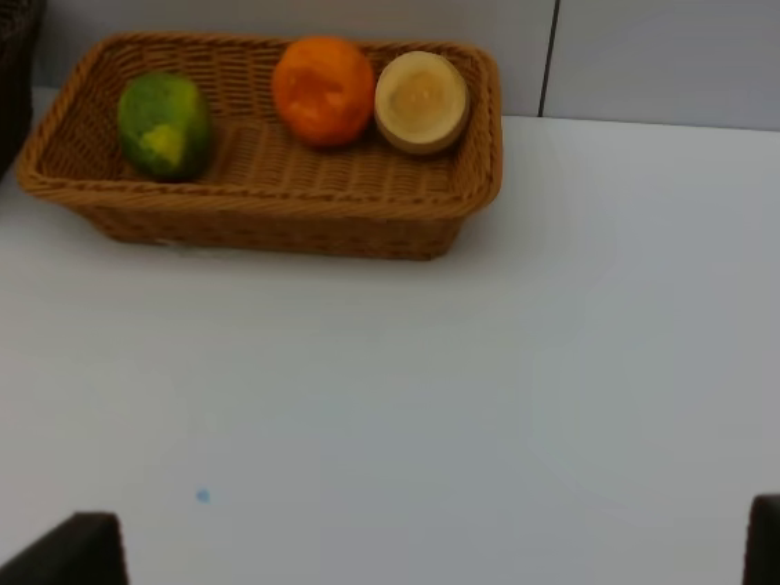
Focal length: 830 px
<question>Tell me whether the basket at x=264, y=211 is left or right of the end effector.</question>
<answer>From what I can see, left.</answer>
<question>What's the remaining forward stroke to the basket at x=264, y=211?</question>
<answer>Something like 379 millimetres.</answer>
